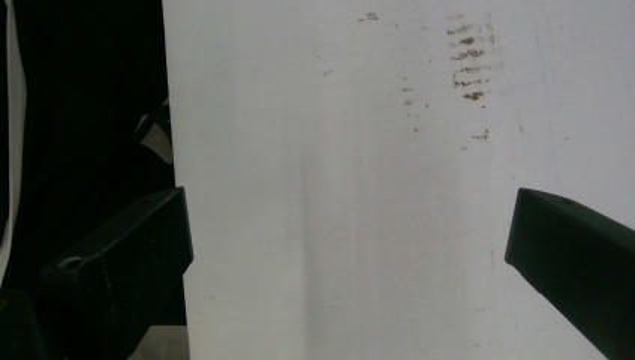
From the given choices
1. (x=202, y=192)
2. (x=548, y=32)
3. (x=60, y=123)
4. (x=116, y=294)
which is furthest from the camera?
(x=60, y=123)

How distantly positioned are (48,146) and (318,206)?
268 millimetres

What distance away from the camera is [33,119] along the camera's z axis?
0.990ft

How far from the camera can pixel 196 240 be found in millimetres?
241

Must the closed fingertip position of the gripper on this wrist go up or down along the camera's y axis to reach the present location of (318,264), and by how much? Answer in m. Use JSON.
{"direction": "down", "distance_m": 0.055}

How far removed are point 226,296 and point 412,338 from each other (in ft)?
0.473

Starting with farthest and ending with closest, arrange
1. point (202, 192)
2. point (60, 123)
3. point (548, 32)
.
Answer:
point (60, 123) → point (548, 32) → point (202, 192)

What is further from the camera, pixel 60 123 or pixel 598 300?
pixel 60 123

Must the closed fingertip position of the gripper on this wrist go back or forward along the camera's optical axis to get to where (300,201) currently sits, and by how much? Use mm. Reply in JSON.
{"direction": "forward", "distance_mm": 134}

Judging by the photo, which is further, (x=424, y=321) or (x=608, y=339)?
(x=424, y=321)

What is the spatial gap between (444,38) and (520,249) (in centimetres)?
21.9

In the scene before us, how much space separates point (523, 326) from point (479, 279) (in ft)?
0.166

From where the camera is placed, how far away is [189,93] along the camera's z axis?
24.5cm

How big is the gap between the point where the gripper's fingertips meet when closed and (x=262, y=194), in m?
0.142

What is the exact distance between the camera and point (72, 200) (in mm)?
316

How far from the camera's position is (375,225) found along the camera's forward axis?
0.249 m

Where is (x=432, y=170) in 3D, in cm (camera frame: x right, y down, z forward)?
(9.0, -0.8, 25.3)

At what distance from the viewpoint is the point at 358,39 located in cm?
25.4

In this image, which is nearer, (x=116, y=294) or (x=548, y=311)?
(x=116, y=294)

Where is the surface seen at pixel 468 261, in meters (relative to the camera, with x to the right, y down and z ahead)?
(0.118, 0.063, 0.252)

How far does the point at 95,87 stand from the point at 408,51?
0.330m

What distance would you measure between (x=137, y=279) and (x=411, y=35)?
258 millimetres

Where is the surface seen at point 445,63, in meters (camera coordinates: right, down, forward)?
(0.103, -0.093, 0.258)

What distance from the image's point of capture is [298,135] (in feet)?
0.815

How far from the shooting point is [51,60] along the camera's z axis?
0.328m

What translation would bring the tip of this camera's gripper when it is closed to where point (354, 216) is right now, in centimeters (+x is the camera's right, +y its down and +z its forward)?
(2.0, 1.9, 13.6)

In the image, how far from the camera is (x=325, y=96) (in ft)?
0.823
